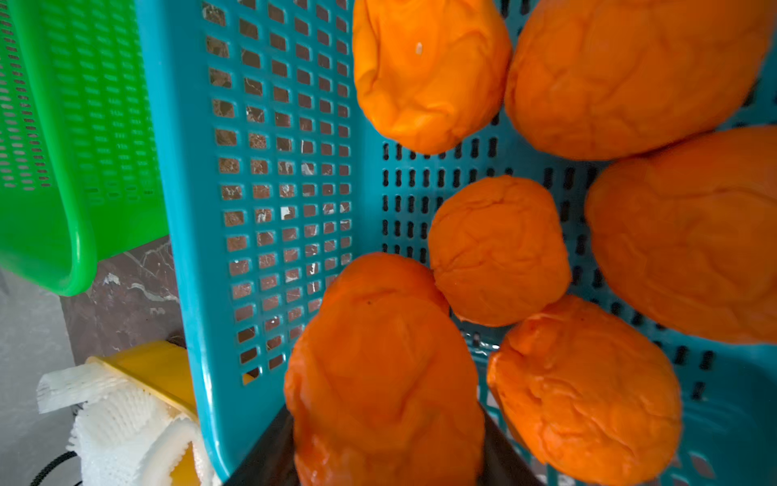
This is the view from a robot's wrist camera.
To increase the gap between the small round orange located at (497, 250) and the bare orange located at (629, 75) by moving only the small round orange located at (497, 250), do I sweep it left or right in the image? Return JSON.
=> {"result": "left"}
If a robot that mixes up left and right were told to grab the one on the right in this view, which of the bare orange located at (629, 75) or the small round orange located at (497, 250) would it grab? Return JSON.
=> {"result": "the small round orange"}
